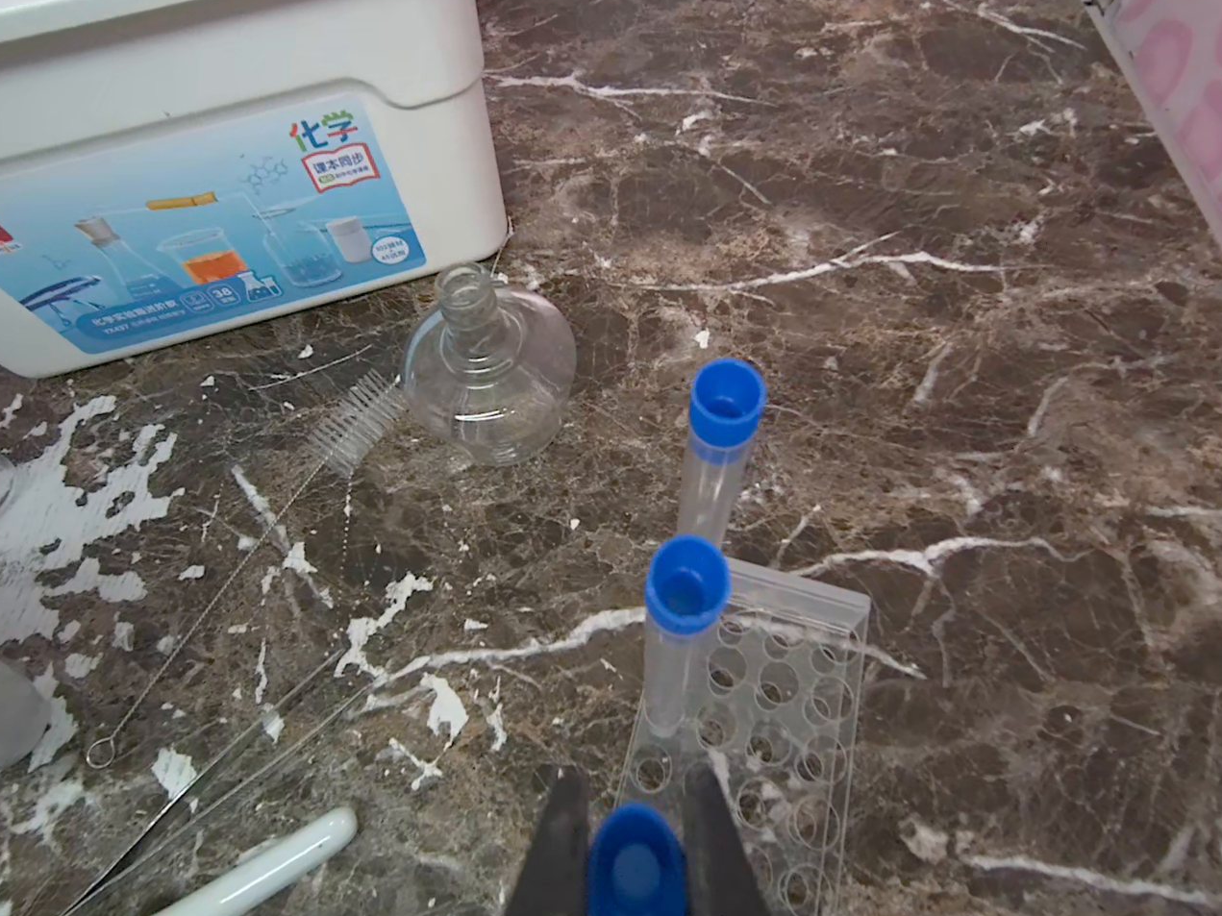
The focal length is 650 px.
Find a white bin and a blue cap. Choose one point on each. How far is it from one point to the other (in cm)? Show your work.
White bin: at (67, 87), depth ~ 23.5 cm
Blue cap: at (688, 572), depth ~ 12.1 cm
Difference across the image ~ 25.9 cm
Depth difference = 23.5 - 12.1 = 11.4 cm
Straight-line distance = sqrt(difference across the image**2 + depth difference**2) = sqrt(25.9**2 + 11.4**2) = 28.3 cm
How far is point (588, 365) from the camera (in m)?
0.34
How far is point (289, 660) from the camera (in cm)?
27.6
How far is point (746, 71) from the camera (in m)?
0.46
